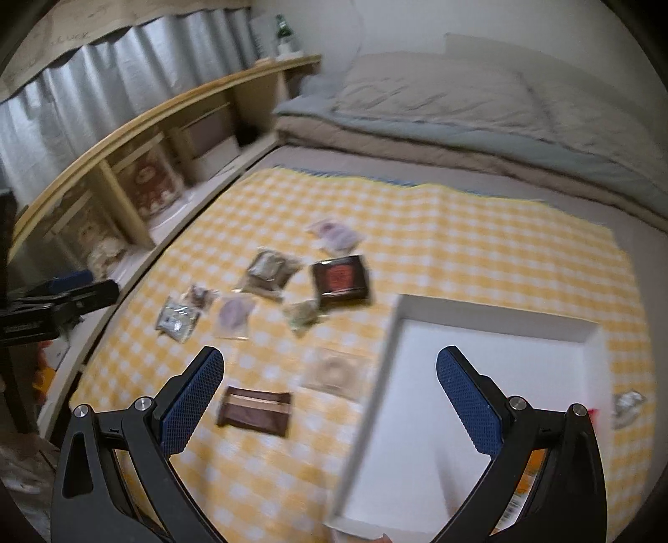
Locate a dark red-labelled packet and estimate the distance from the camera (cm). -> (x=341, y=278), 35.6 cm
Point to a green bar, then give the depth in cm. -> No green bar visible
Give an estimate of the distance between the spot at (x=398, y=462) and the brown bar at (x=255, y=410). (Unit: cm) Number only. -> 16.9
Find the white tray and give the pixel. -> (x=492, y=334)
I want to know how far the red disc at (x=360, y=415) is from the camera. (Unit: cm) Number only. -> Not in this picture
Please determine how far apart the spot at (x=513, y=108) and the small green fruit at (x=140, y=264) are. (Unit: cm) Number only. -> Not found
